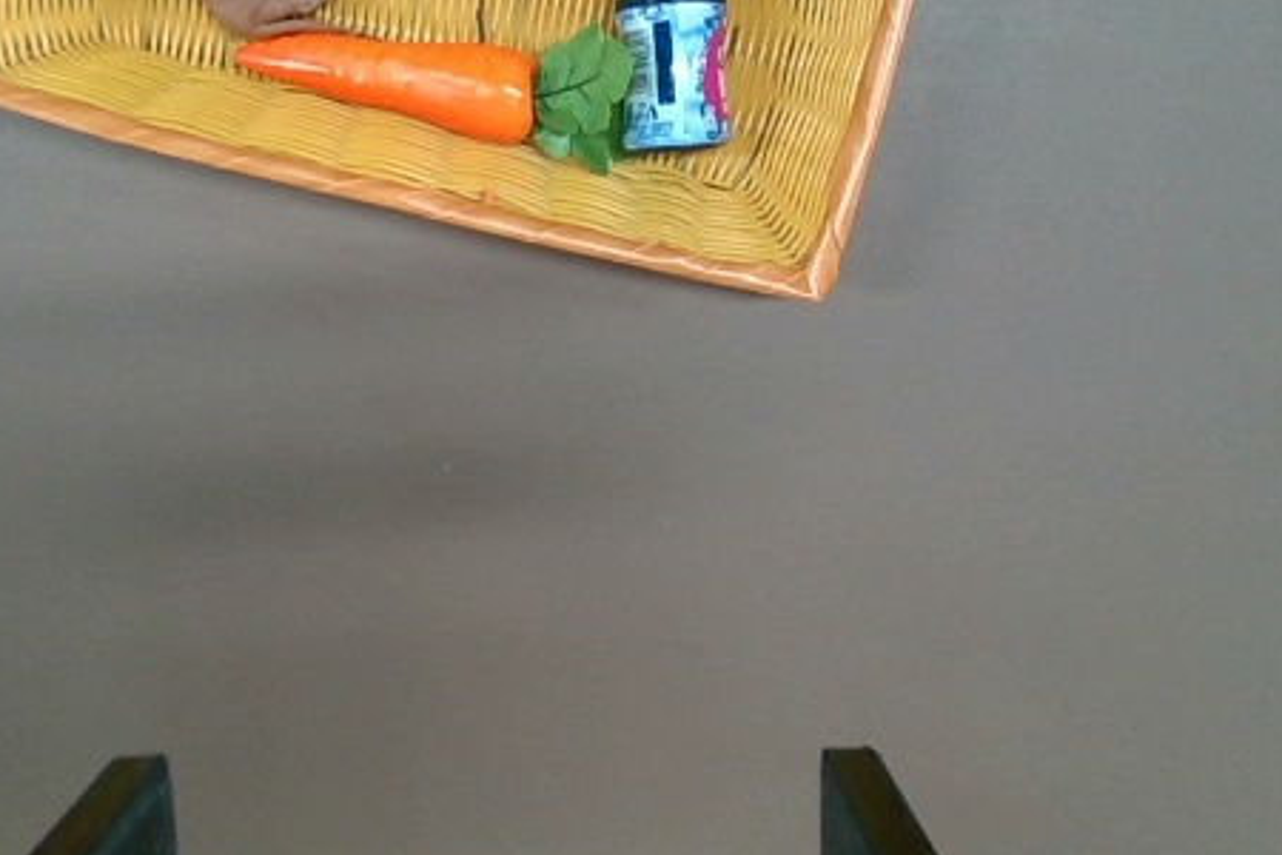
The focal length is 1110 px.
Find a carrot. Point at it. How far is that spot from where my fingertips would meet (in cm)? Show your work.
Where the fingertips would meet: at (501, 768), depth: about 16.4 cm
Carrot: at (462, 89), depth: about 48.8 cm
Ahead = object depth - fingertip depth = 48.8 - 16.4 = 32.4 cm
Right of the fingertips: about -3.8 cm
Down from the fingertips: about -18.2 cm
Distance = sqrt(ahead^2 + right^2 + down^2) = sqrt(32.4^2 + (-3.8)^2 + (-18.2)^2) = 37.4 cm
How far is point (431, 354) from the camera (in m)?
0.53
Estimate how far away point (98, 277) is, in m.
0.53
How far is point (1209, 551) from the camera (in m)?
0.54
